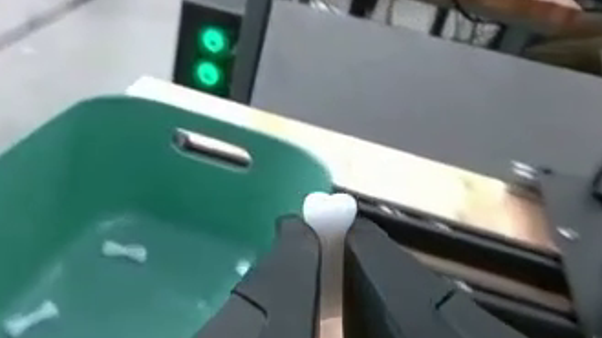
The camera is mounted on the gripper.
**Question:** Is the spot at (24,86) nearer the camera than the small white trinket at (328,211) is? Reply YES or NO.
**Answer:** NO

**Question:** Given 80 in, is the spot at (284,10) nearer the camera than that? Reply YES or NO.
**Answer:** YES

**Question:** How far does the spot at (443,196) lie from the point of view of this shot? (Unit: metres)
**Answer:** 0.457 m

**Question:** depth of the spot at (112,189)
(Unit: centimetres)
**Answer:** 33.6 cm

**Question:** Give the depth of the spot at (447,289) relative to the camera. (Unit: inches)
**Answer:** 3.0 in

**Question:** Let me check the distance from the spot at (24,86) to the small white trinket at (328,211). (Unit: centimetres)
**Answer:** 226.6 cm

